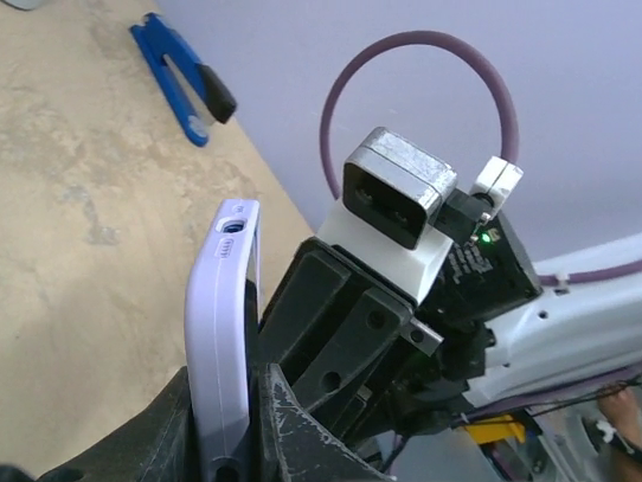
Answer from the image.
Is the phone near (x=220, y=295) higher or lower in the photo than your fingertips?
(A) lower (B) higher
B
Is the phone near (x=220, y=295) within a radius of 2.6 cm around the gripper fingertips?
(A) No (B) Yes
A
